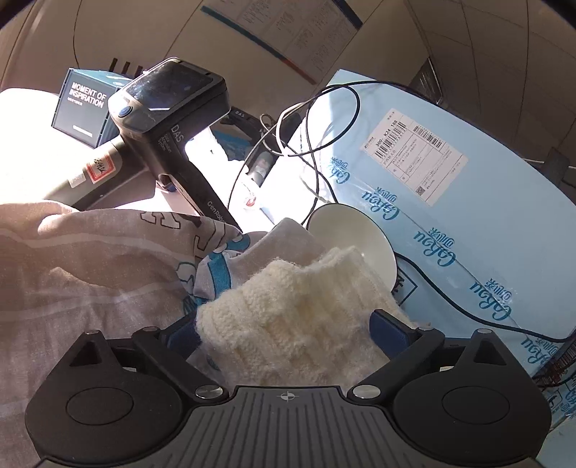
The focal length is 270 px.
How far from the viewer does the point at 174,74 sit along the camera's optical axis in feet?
0.55

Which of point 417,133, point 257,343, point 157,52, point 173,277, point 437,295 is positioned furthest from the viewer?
point 157,52

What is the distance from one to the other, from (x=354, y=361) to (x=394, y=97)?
33.3 cm

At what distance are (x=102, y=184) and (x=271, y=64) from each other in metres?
1.92

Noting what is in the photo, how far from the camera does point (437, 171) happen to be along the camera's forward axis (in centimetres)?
26.7

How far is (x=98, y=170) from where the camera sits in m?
0.16

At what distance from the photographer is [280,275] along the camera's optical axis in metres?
0.12

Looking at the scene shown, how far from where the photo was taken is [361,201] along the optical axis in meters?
0.33

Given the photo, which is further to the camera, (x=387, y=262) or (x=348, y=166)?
(x=348, y=166)

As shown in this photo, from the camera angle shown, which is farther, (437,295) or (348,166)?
(348,166)

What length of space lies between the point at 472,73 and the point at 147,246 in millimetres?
3483

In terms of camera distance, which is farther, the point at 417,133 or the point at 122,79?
the point at 122,79

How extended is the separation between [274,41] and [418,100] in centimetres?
174.4

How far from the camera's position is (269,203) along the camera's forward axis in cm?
42.5

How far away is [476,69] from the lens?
187.2cm

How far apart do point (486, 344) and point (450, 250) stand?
211 mm

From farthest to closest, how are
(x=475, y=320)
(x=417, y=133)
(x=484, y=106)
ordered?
(x=484, y=106)
(x=417, y=133)
(x=475, y=320)

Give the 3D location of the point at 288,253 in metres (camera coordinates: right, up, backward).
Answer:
(0.000, -0.004, -0.183)

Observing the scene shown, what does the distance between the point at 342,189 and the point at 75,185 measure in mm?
310

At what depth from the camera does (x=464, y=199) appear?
245 millimetres

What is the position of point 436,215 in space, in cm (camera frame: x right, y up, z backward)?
(16.5, 3.7, -26.7)

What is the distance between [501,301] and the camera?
0.21m

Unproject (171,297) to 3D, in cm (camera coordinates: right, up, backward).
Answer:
(-7.8, -3.3, -16.5)
